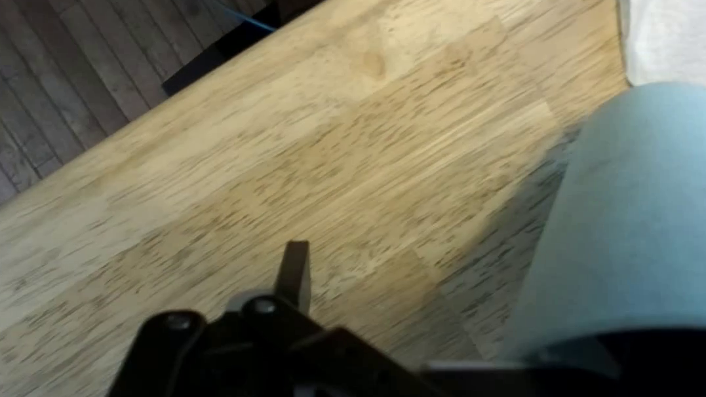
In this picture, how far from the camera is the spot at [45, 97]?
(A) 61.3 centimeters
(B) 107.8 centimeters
B
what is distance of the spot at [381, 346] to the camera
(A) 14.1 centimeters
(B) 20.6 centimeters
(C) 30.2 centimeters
B
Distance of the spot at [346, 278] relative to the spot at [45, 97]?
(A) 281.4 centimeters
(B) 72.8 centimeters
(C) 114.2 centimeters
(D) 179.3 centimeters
C
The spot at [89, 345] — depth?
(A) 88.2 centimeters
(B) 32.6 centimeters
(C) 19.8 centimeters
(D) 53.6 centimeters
C
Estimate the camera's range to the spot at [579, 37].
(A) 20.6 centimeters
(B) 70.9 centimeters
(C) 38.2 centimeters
A
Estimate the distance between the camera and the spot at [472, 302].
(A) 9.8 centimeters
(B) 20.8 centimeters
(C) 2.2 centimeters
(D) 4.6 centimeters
B
